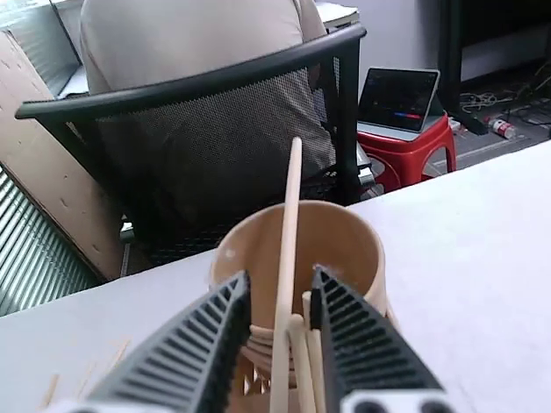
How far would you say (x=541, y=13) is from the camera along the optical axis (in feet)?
6.771

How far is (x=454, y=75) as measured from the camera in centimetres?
210.6

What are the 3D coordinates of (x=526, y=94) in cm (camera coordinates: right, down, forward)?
(130.4, -58.2, 206.3)

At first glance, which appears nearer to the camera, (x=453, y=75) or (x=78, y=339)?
(x=78, y=339)

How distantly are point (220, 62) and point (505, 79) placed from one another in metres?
2.181

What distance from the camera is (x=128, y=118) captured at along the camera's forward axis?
59.3 centimetres

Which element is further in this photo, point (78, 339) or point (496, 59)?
point (496, 59)

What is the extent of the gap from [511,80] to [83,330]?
8.124 feet

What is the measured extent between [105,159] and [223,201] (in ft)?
0.690

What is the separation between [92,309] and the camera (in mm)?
487

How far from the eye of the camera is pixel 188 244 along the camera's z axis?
78.4 centimetres

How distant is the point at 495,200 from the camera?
1.437 ft

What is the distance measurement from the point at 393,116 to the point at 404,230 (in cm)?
104.4

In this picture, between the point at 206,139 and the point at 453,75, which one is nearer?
the point at 206,139

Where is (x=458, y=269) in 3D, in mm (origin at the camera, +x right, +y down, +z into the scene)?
(175, 61, 381)

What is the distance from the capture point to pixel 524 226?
39.9 cm

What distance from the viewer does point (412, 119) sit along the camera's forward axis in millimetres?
1338
